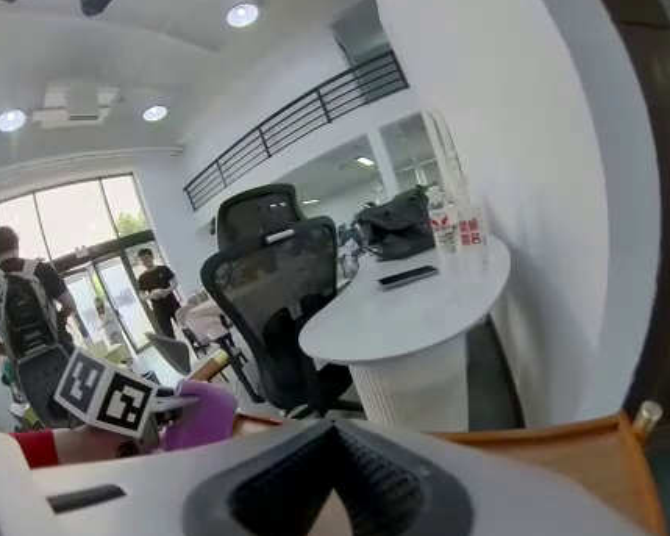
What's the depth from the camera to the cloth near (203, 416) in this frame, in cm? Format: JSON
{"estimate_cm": 28.7}
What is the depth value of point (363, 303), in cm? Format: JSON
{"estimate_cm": 57.4}
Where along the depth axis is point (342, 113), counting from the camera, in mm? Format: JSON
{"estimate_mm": 3755}
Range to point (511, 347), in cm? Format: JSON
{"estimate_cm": 85.3}
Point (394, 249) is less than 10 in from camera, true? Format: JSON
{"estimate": false}
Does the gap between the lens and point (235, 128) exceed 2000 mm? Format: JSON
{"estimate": true}
